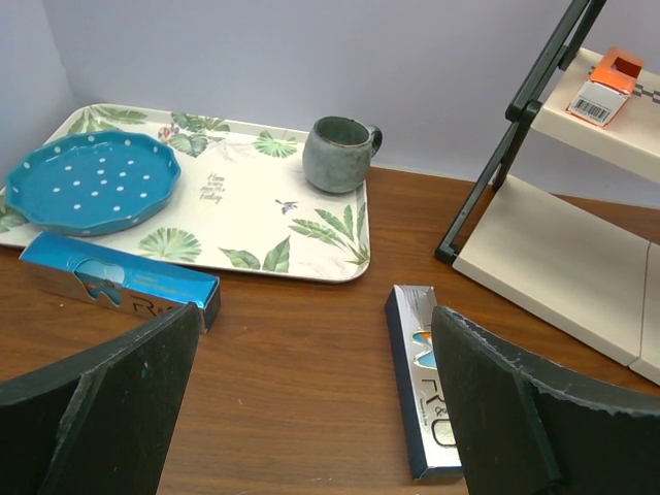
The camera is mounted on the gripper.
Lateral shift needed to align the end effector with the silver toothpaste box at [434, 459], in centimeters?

8.9 cm to the right

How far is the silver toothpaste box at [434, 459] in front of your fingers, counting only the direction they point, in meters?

0.009 m

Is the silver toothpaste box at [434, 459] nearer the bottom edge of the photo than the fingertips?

yes

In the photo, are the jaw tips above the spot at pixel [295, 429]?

yes

